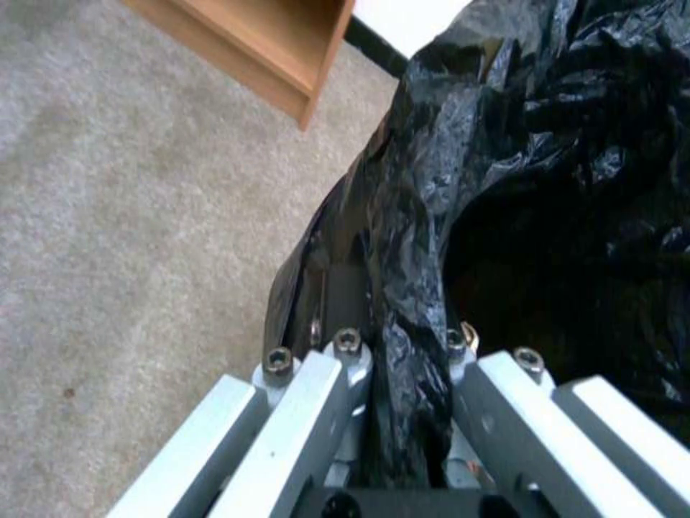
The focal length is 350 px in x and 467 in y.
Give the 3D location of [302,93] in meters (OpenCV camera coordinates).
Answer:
(-0.070, -0.212, 0.605)

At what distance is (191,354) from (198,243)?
116 millimetres

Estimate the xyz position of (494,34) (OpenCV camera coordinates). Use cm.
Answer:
(4.9, -5.5, 11.5)

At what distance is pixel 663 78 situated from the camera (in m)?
0.15

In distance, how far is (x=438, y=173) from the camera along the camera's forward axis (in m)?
0.10

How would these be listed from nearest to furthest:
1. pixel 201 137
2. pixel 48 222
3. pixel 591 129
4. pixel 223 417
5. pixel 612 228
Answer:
pixel 223 417
pixel 591 129
pixel 612 228
pixel 48 222
pixel 201 137

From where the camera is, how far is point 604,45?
0.14 metres

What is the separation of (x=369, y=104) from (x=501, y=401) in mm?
776

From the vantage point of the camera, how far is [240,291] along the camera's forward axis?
0.47 meters

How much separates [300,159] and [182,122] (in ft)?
0.63

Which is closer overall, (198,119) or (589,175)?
(589,175)

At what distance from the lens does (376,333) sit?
9.7 cm

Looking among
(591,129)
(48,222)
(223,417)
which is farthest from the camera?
(48,222)

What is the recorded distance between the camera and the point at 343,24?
539mm

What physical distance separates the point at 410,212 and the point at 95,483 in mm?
373

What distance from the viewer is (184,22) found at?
0.57 meters

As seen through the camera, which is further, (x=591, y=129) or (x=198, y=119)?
(x=198, y=119)

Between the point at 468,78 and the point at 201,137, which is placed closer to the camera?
the point at 468,78

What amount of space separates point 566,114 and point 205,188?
46.1 cm

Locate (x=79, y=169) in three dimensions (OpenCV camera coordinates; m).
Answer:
(-0.326, -0.082, 0.431)

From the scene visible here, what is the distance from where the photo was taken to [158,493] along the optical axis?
6.1cm

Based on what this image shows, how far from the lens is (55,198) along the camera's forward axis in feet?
1.33

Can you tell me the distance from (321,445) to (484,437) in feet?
0.13
